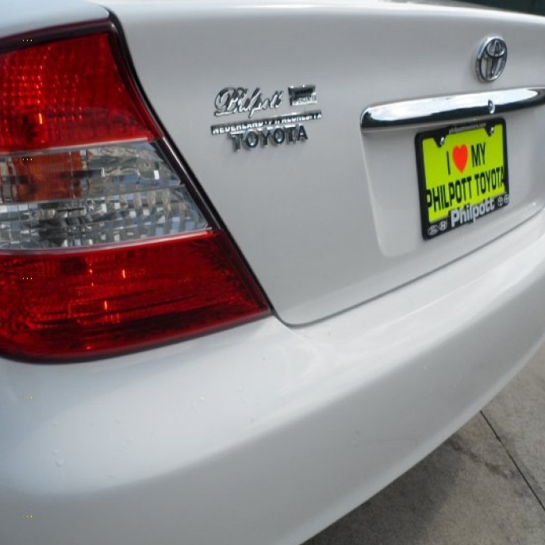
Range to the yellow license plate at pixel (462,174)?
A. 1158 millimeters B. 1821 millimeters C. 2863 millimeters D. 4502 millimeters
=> B
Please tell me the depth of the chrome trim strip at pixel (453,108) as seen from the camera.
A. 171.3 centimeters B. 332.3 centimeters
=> A
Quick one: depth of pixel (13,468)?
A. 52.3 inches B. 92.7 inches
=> A
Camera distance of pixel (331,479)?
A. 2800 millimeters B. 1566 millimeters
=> B
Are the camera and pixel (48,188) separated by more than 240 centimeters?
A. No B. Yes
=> A
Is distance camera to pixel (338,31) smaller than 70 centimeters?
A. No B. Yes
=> A
